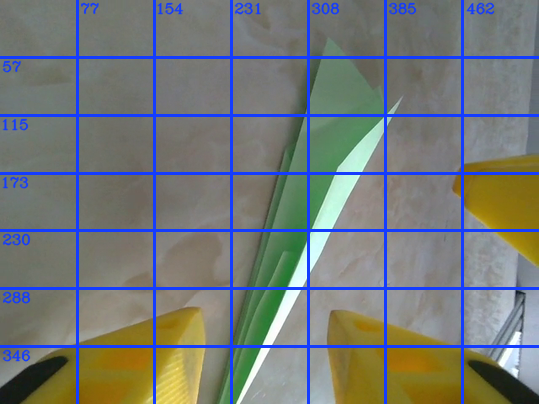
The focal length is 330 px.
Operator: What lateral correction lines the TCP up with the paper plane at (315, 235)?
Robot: Right by 2.5 cm.
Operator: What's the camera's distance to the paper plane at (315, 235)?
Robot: 17.4 cm.
